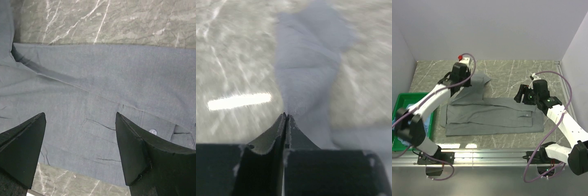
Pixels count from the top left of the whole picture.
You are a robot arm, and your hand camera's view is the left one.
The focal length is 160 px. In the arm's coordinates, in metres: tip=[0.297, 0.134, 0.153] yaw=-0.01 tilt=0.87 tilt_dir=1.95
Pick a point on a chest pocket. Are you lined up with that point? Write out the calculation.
Chest pocket: pixel (98, 128)
Spot straight below the gripper: (116, 101)
Gap right in the image ≈ -0.032 m
Gap up in the image ≈ -0.052 m
Image right, in the arm's axes = (cos(yaw), sin(yaw)) = (cos(-0.01), sin(-0.01)) = (1.000, -0.010)
Image up, in the arm's axes = (-sin(yaw), cos(yaw)) = (0.010, 1.000)
Move = gap right × image right + gap up × image up = -0.032 × (1.000, -0.010) + (-0.052) × (0.010, 1.000) = (-0.033, -0.052) m
Target = tip + move = (0.297, 0.134) + (-0.033, -0.052) = (0.264, 0.082) m
Distance to move = √((-0.033)² + (-0.052)²) = 0.062 m
Lined up (within 0.02 m)? 0.062 ≥ 0.02, so no
